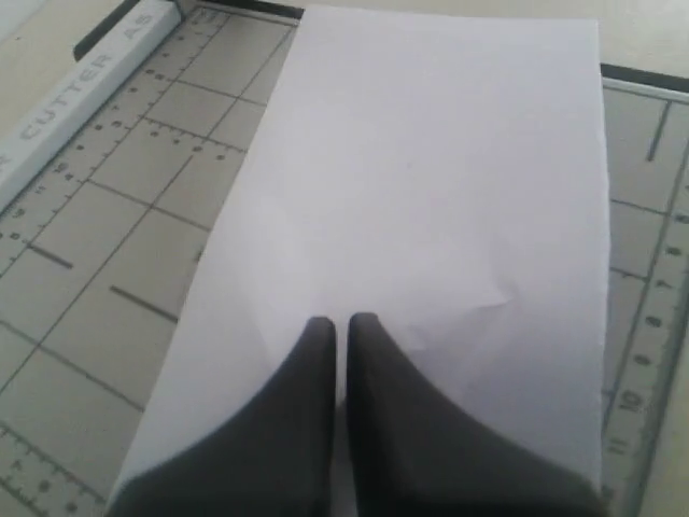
Along the approach direction, how far is the paper near [422, 183] past the fingertips? In centimeters, please. Digits only.
4.9
In end-effector terms, how much left/right and up/down until the tool tip points at the paper near [422, 183]? In centimeters, please. Digits only. Use signs: + is right and down.
[2.2, -3.1]
